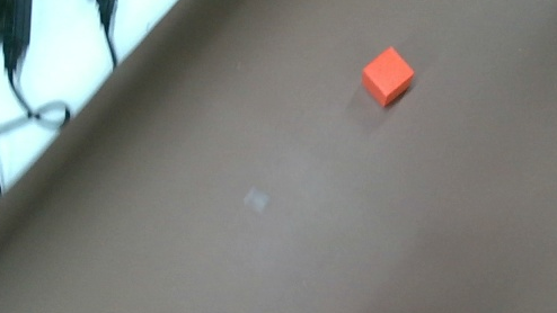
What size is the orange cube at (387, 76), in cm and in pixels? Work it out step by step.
Real size ≈ 6.0 cm
Endpoints: (370, 91), (405, 61)
Size in pixels = √((405 - 370)² + (91 - 61)²) = 46 px
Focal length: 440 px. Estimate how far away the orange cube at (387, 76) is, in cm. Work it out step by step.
Distance = focal length × real size / size in pixels = 440 × 6.0 / 46 = 57.4 cm
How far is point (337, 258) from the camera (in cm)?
60.0
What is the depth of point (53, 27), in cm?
59.1
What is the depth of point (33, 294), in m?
0.598
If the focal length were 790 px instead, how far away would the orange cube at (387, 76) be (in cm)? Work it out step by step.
Distance = focal length × real size / size in pixels = 790 × 6.0 / 46 = 103.0 cm
